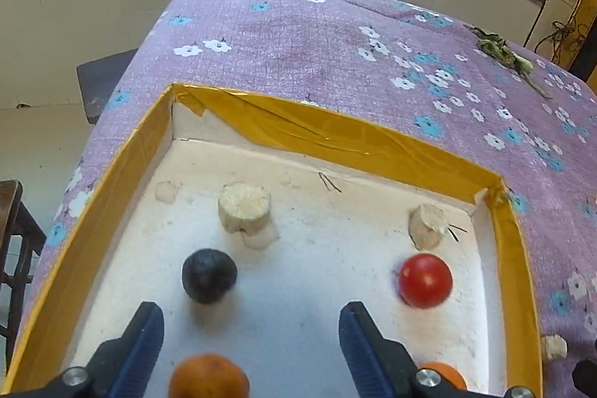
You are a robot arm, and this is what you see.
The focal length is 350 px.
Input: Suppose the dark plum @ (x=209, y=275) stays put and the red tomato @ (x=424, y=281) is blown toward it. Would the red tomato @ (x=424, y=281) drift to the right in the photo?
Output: no
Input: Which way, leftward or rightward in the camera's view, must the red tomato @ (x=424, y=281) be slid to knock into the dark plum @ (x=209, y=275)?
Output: leftward
